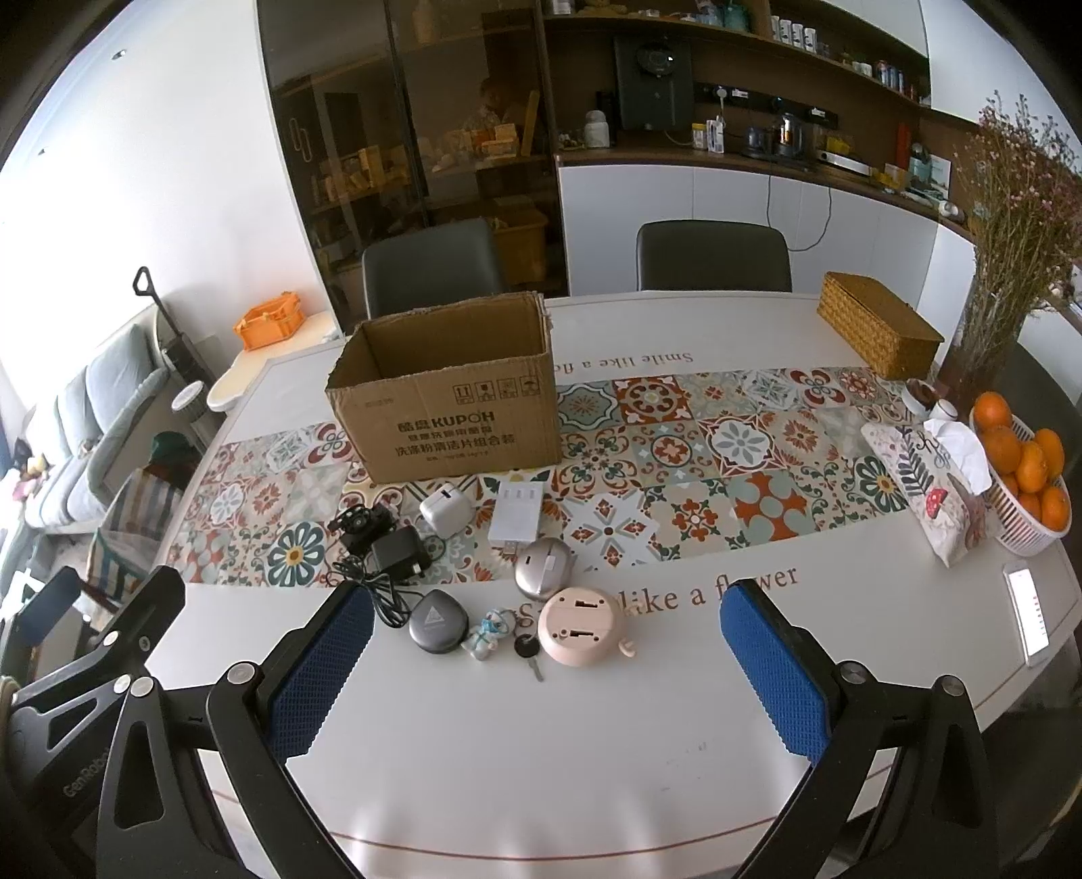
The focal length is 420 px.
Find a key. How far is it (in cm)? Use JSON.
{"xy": [527, 645], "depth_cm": 33.8}
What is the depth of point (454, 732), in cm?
29.1
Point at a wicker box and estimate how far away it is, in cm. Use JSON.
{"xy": [884, 330], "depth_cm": 50.8}
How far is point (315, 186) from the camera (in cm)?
101.1
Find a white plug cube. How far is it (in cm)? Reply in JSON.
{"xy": [448, 511], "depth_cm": 40.5}
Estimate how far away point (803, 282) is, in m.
1.14
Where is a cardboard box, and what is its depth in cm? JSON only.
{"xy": [448, 389], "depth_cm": 38.4}
